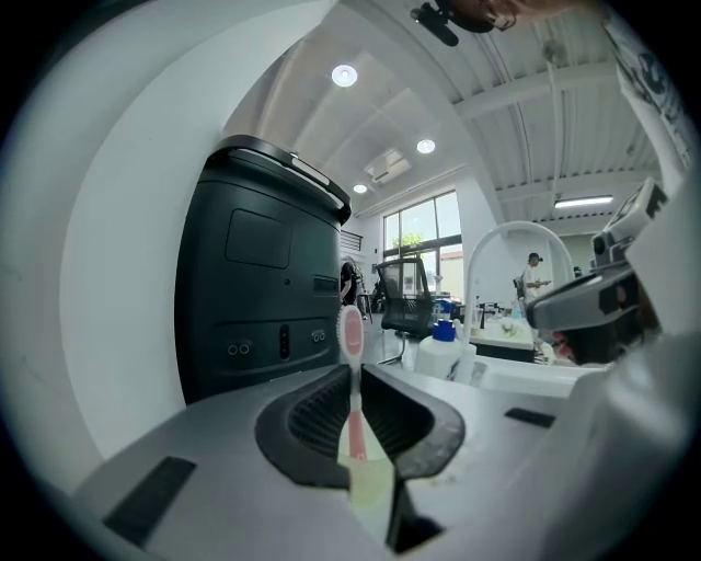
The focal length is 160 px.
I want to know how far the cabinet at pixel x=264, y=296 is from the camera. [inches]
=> Roughly 14.5 in
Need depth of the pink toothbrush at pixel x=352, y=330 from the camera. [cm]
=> Roughly 10.4 cm
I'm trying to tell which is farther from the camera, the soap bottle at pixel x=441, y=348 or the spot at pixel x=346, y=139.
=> The spot at pixel x=346, y=139
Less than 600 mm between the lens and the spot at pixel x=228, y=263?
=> Yes
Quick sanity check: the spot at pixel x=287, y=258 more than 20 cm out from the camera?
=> Yes
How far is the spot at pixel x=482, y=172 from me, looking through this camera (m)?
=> Roughly 1.623 m
